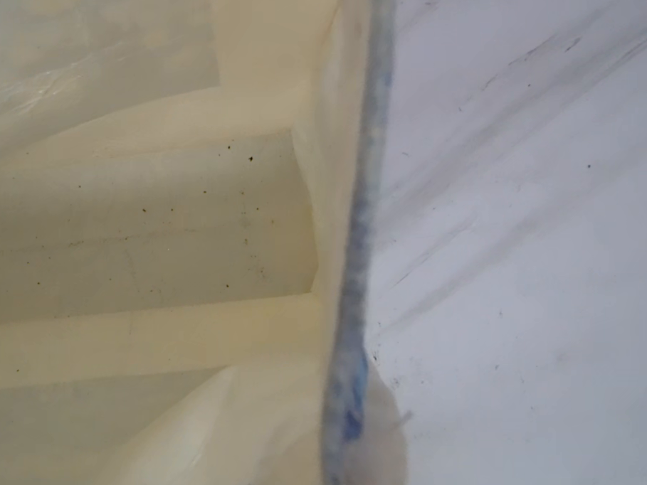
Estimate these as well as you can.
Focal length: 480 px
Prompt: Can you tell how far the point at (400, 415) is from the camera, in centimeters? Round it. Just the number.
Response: 34

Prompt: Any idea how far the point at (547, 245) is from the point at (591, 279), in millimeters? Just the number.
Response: 38

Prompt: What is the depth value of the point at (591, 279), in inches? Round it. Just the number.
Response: 15

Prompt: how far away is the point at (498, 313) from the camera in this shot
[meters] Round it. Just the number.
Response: 0.36

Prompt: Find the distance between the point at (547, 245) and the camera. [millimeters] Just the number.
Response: 377

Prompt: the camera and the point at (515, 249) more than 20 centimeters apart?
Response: Yes.

